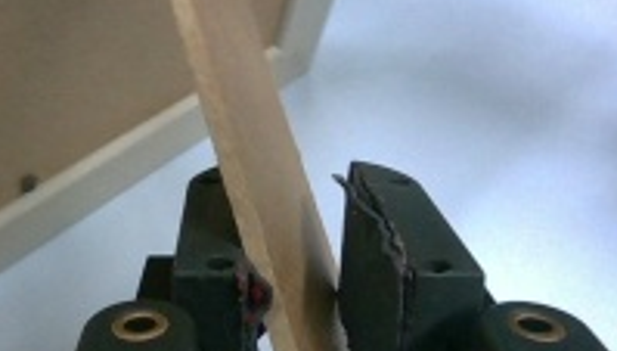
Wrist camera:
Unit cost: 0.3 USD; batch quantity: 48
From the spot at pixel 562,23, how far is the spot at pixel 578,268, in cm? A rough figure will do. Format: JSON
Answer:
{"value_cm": 13}
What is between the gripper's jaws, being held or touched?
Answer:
A flat wooden strip
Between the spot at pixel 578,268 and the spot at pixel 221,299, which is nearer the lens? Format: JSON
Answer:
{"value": "spot at pixel 221,299"}
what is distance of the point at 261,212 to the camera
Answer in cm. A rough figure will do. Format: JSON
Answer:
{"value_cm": 9}
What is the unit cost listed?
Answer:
The unit cost is 0.3 USD.
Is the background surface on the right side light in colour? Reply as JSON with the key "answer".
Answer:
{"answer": "yes"}
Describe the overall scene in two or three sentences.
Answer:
Two dark gripper jaws reach in from the bottom of the view, with a flat, light brown wooden strip running between them. Behind it, at the upper left, is a brown panel with a pale raised edge. The rest of the background is a plain, bluish-white surface.
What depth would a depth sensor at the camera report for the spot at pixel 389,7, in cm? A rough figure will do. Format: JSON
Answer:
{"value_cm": 30}
